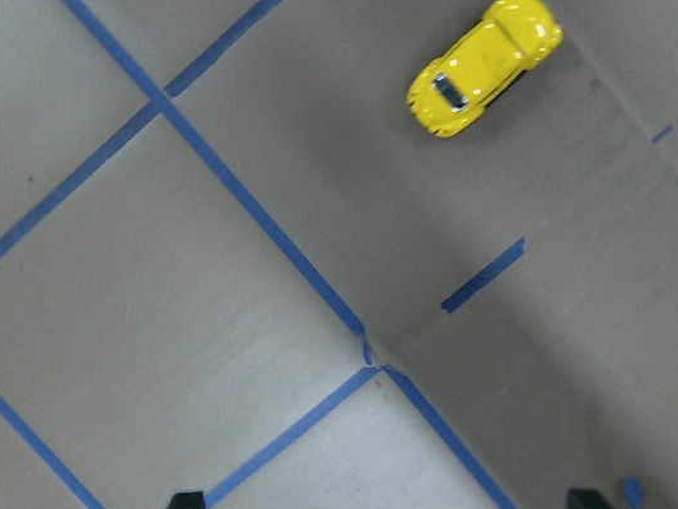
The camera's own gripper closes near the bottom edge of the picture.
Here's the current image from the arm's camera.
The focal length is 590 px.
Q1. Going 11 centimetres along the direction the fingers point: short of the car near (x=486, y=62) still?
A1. yep

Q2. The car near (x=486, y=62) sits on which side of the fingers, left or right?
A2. With the gripper as reference, the car near (x=486, y=62) sits to the right.

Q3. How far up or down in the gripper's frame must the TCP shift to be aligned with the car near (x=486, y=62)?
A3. The gripper's vertical error to the car near (x=486, y=62), expressed in its own frame, is 17.6 centimetres up.

